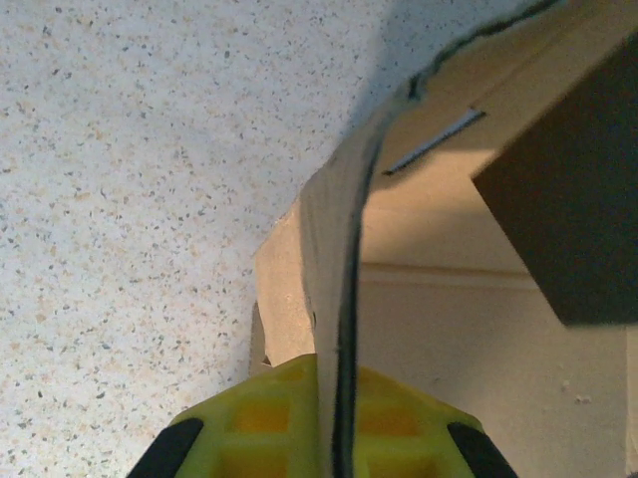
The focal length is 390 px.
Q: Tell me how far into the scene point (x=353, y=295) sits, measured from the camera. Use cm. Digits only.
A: 6.8
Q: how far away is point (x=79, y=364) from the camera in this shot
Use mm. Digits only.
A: 207
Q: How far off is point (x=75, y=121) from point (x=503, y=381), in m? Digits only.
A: 0.330
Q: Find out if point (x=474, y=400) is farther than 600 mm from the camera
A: no
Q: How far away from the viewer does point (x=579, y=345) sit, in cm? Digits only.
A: 30.0
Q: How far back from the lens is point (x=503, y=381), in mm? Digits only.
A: 280
